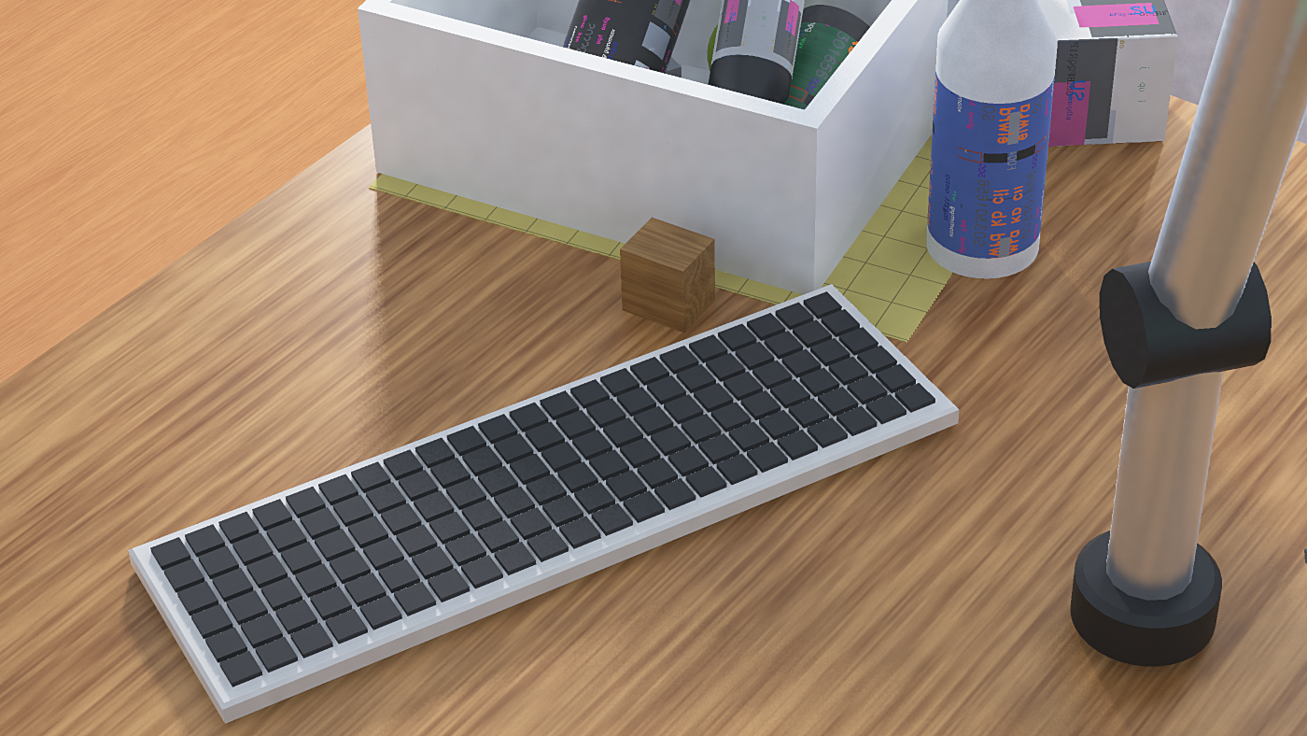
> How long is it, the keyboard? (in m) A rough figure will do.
0.4
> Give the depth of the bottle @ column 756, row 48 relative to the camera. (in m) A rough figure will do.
1.5
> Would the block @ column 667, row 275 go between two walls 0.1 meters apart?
yes
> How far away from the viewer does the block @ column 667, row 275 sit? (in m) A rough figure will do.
1.5
